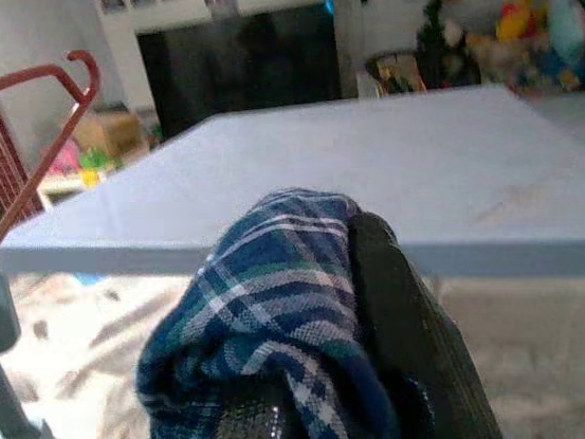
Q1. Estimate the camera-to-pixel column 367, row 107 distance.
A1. Roughly 961 millimeters

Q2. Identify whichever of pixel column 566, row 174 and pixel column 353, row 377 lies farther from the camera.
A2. Pixel column 566, row 174

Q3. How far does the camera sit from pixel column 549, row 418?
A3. Roughly 974 millimeters

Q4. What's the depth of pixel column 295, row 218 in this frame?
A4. Roughly 73 millimeters

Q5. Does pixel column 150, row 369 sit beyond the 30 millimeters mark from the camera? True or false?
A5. True

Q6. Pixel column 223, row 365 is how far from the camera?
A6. Roughly 61 millimeters

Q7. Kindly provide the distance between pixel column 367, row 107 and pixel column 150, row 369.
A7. Roughly 952 millimeters

